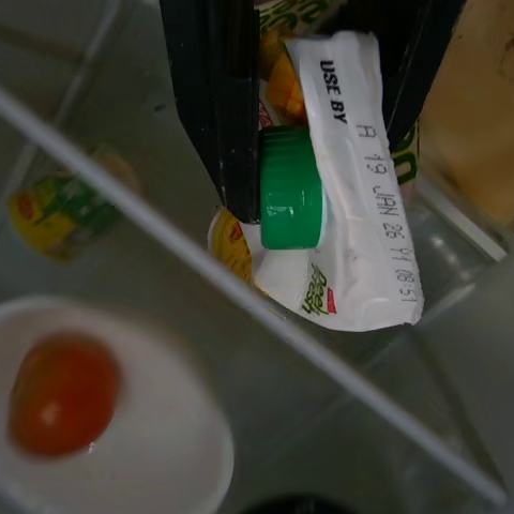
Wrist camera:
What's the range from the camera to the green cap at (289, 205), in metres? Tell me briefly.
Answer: In this image, the depth of the green cap at (289, 205) is roughly 0.084 metres.
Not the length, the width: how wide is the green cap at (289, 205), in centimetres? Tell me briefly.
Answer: The breadth of the green cap at (289, 205) is about 1.2 centimetres.
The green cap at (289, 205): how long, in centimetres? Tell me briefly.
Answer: The overall length of the green cap at (289, 205) works out to 2.4 centimetres.
